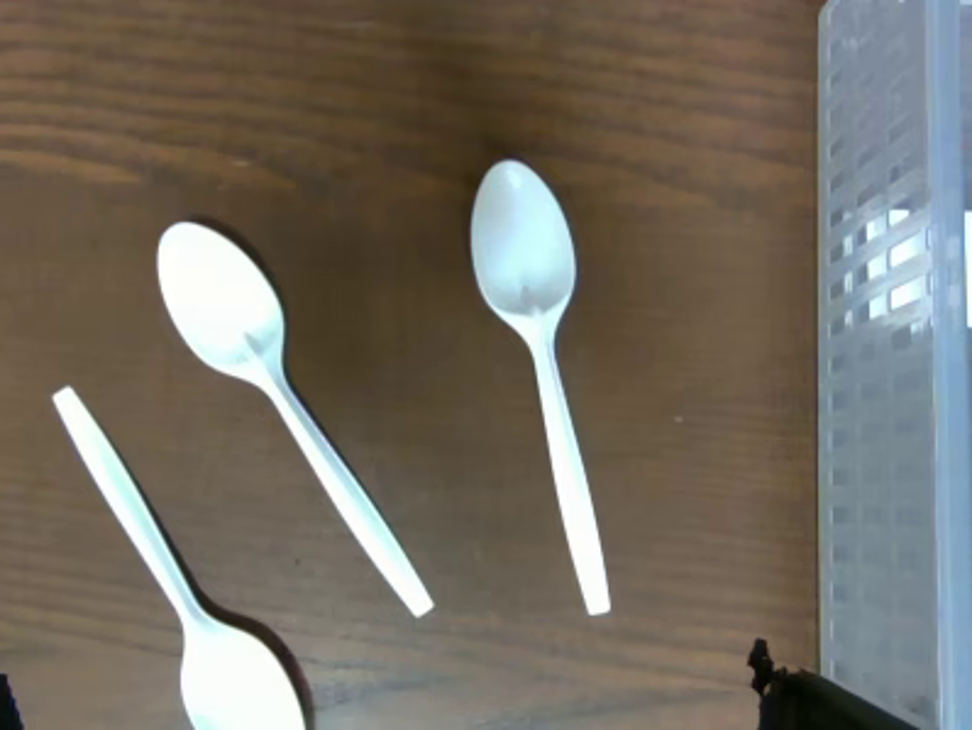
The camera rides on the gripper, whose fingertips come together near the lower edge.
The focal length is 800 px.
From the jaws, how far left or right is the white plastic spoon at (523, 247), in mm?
From here, 53 mm to the right.

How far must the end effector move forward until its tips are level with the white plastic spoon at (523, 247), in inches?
Something like 8.8 in.

